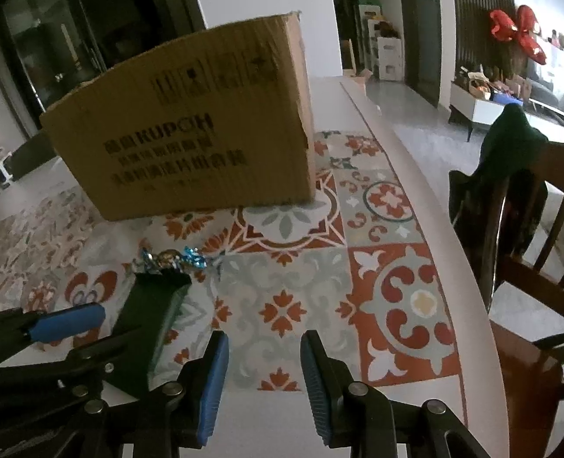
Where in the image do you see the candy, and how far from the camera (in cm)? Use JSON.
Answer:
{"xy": [171, 258], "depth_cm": 18.6}

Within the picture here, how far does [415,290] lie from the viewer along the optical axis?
0.16 metres

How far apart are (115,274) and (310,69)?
1.31 metres

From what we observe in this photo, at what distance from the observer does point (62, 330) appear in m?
0.12

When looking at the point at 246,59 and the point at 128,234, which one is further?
the point at 128,234

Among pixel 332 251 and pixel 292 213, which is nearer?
pixel 332 251

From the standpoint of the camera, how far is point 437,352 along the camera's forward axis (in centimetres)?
12.6

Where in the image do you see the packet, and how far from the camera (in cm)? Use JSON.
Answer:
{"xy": [149, 318], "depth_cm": 15.7}

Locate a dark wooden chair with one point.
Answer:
[549,286]

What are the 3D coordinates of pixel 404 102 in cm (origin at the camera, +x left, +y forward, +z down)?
(-122.9, 229.5, -130.1)

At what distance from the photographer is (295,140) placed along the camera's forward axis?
181 mm

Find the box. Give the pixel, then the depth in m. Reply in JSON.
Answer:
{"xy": [190, 139], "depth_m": 0.184}

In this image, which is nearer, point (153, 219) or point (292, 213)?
point (292, 213)

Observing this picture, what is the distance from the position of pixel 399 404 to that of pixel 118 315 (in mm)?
199

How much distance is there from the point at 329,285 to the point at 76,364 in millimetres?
151

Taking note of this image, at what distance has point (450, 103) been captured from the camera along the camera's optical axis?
1.80m

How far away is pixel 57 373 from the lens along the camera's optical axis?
0.220 ft

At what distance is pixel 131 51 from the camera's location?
138.6 cm

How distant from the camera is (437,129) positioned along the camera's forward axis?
1.83 metres

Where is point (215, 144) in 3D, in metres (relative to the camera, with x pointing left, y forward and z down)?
(0.048, 0.187, -0.063)

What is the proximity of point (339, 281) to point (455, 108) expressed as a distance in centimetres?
239.7
